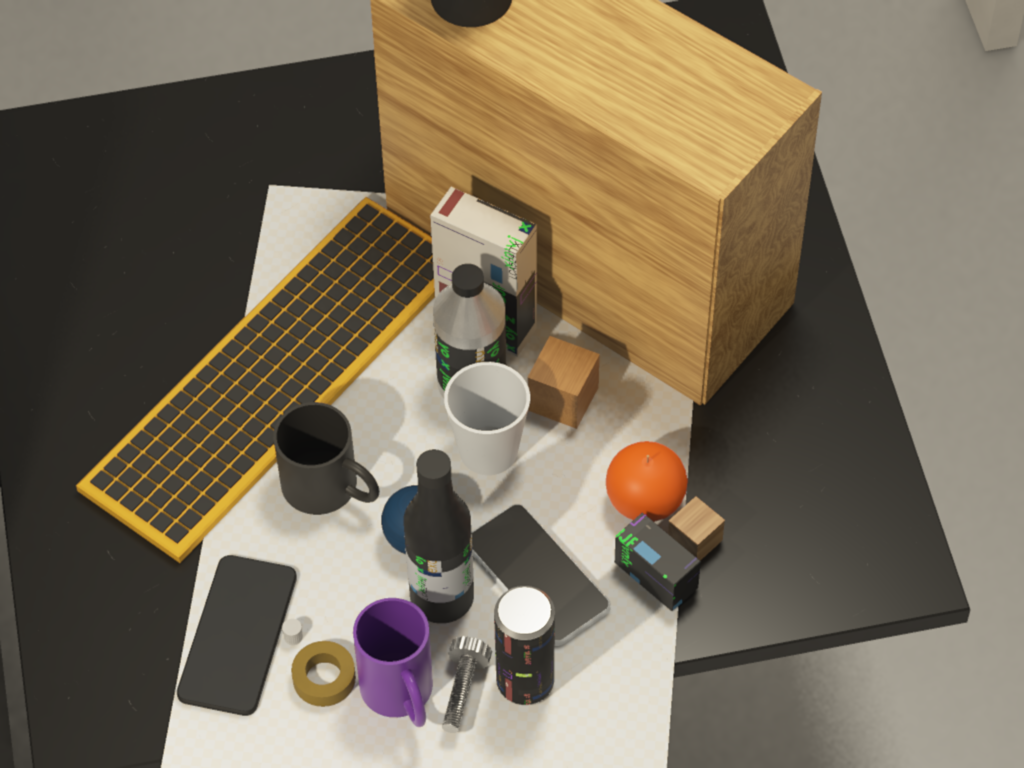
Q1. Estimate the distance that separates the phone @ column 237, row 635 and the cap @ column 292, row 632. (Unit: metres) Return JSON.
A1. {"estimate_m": 0.05}

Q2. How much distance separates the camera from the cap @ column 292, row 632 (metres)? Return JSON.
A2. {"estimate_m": 2.46}

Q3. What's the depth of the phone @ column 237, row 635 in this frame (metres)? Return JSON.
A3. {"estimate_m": 2.47}

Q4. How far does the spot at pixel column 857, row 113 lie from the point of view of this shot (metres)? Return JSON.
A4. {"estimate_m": 3.77}

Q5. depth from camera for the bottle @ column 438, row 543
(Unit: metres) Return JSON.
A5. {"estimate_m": 2.37}

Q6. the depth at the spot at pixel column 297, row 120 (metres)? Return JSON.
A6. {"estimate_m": 2.82}

